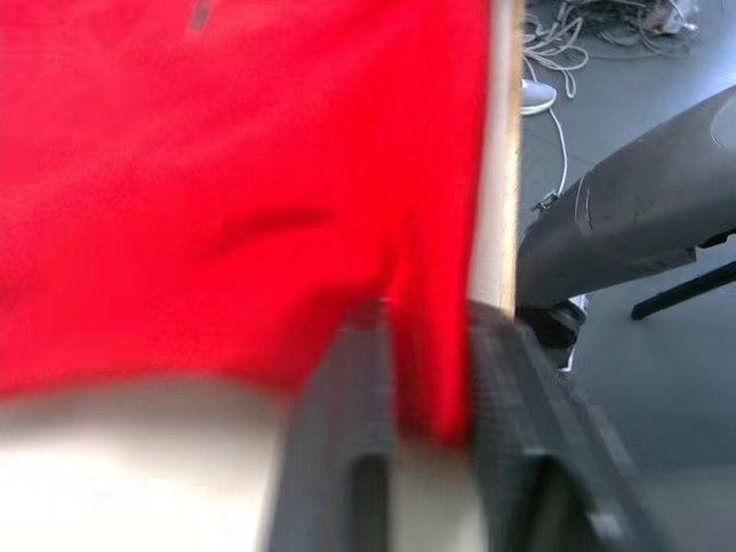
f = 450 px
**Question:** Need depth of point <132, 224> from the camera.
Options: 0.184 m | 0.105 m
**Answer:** 0.105 m

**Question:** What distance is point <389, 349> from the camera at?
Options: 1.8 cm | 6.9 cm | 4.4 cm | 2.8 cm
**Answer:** 6.9 cm

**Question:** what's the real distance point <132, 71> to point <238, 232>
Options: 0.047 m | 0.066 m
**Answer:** 0.066 m

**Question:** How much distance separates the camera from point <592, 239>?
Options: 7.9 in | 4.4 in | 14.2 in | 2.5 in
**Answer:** 14.2 in

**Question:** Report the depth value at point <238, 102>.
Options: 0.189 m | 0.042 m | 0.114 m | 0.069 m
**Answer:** 0.114 m

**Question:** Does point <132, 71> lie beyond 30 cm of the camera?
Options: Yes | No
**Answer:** No

